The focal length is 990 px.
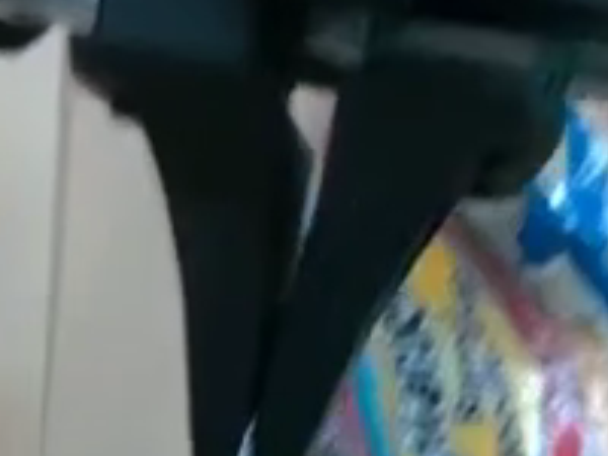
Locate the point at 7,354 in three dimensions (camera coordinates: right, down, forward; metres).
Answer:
(-0.070, 0.030, 0.228)

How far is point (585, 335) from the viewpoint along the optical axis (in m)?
0.307

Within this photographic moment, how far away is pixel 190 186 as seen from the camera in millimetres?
144

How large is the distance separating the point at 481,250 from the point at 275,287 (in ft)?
0.572

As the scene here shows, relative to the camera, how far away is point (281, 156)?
145 millimetres

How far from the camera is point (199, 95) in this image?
0.460ft

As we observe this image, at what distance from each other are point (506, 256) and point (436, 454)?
8.5 cm

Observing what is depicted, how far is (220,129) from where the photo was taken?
0.141 m

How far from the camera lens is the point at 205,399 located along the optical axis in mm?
145

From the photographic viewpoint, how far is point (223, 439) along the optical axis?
0.472 ft

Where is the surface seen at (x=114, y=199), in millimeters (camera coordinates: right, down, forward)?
(-53, -7, 277)

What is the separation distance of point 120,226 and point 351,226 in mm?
143

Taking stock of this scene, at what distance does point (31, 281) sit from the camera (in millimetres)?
244

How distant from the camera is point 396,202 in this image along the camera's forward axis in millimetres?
140

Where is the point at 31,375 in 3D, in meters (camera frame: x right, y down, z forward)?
(-0.065, 0.035, 0.228)
